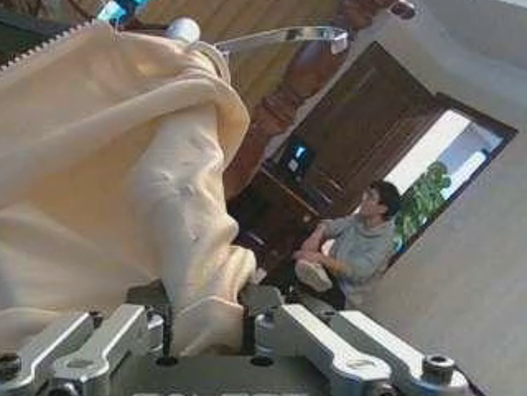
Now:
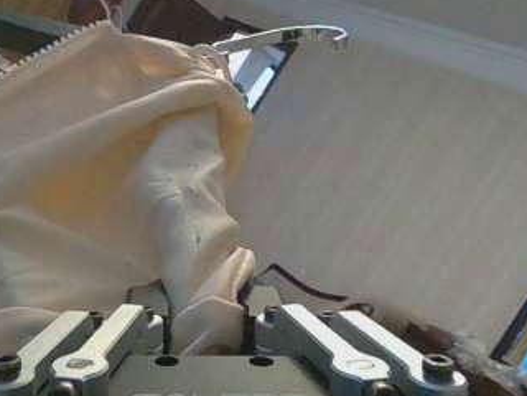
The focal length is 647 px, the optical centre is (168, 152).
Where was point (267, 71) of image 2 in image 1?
[477, 155]
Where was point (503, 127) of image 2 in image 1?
out of view
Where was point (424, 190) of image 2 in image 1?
out of view
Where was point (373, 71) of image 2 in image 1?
out of view
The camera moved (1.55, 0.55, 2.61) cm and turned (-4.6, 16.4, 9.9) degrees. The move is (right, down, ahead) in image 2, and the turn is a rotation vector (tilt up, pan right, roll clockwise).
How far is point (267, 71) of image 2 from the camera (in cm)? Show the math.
Same point in image 1: (477, 155)
Lens distortion: small
Corrected for the turn = (477, 155) rotated by (4.6, -16.4, -9.9) degrees = (266, 71)
Shift in x = 266 − 267 = -1 px, too small to triangulate
Estimated depth ≈ 512.6 cm
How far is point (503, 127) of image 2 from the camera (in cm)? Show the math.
Same point in image 1: out of view, so can't triangulate
Estimated depth ≈ 366.5 cm
